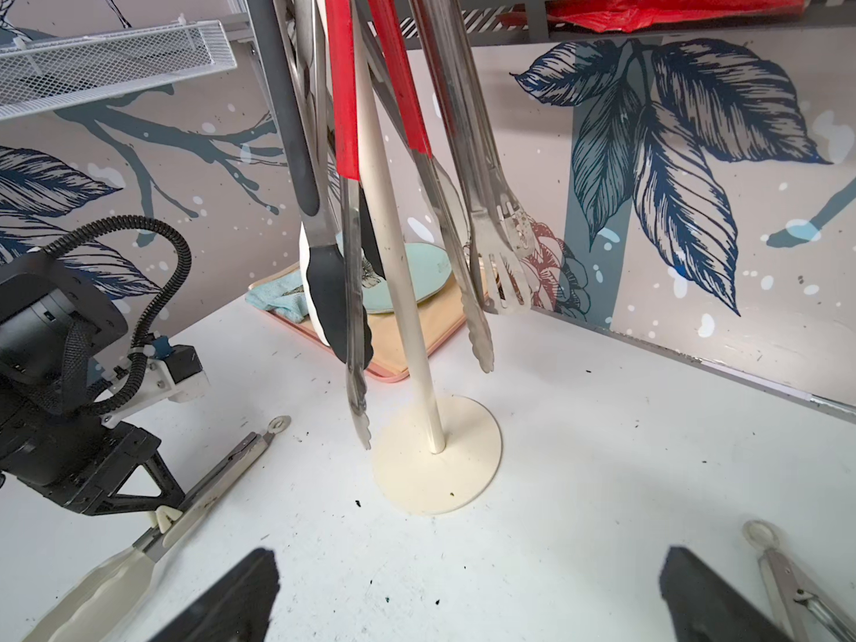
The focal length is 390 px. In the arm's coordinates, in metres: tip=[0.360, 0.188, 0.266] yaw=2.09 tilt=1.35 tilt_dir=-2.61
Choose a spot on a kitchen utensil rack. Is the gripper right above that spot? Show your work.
Kitchen utensil rack: at (389, 211)
Spot straight below the gripper: below the picture
Gap right in the picture ≈ -0.054 m
Gap up in the picture ≈ 0.218 m
Picture right, in the arm's axes = (cos(yaw), sin(yaw)) = (cos(2.09), sin(2.09)) = (-0.496, 0.868)
Picture up, in the arm's axes = (-sin(yaw), cos(yaw)) = (-0.868, -0.496)
Move = gap right * picture right + gap up * picture up = -0.054 * (-0.496, 0.868) + 0.218 * (-0.868, -0.496) = (-0.162, -0.155) m
New position = tip + move = (0.360, 0.188) + (-0.162, -0.155) = (0.198, 0.033) m
Length of the move = sqrt((-0.162)^2 + (-0.155)^2) = 0.224 m
Lined up (within 0.02 m)? 0.224 >= 0.02, so no
